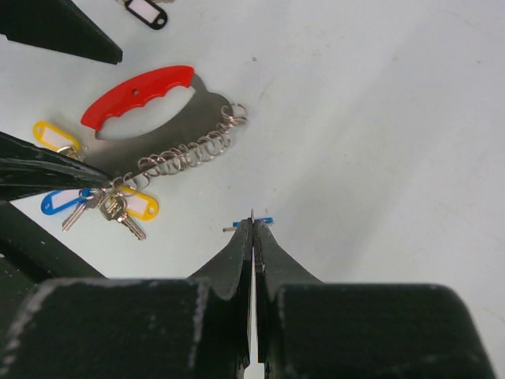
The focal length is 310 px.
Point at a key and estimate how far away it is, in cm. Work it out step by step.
Location: (99, 197)
Edges: (62, 227), (105, 191)
Size in the image = √((105 - 62)² + (227 - 191)²) = 56 px
True size ≈ 5.4 cm
Distance = focal length · true size / size in the image = 310 · 5.4 / 56 = 29.9 cm
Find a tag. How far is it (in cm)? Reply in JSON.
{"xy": [146, 11], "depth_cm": 30.0}
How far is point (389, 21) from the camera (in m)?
0.290
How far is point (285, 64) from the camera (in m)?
0.291
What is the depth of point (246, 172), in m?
0.284
